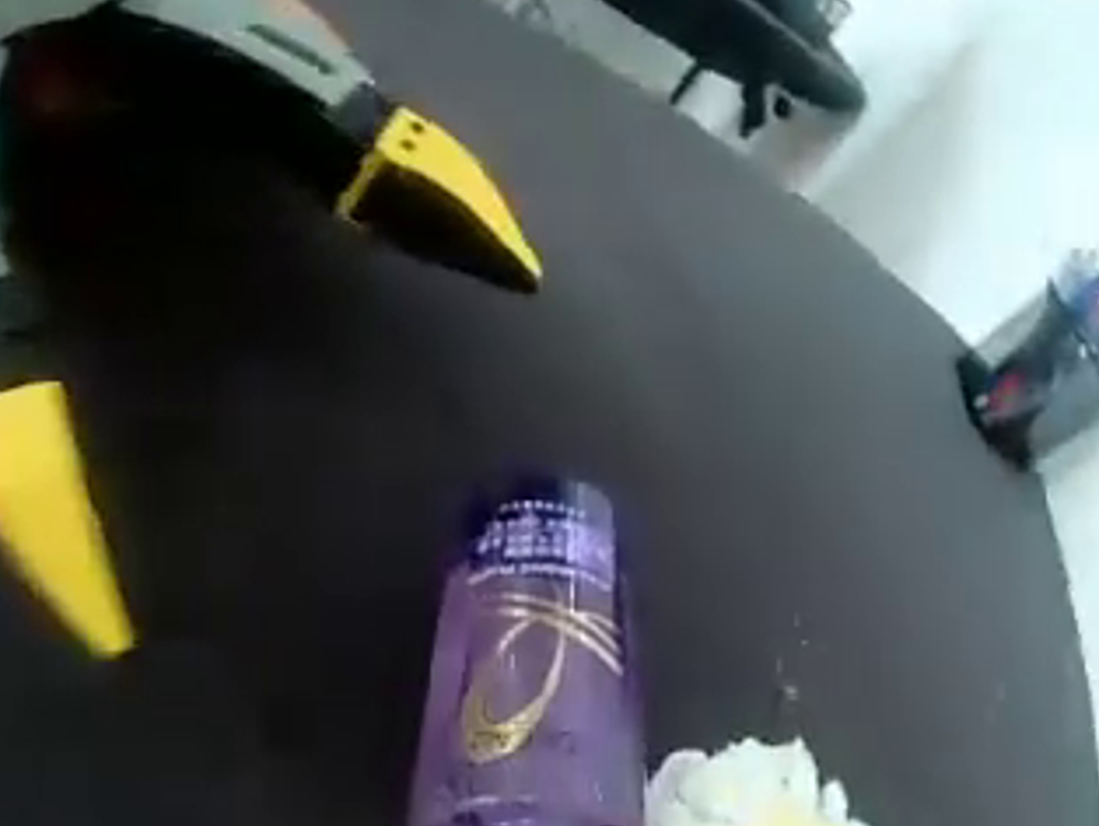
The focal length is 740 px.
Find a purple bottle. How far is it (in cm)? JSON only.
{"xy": [530, 747], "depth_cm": 11.6}
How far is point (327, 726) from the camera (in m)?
0.15
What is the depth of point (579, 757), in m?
0.12
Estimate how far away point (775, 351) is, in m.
0.31
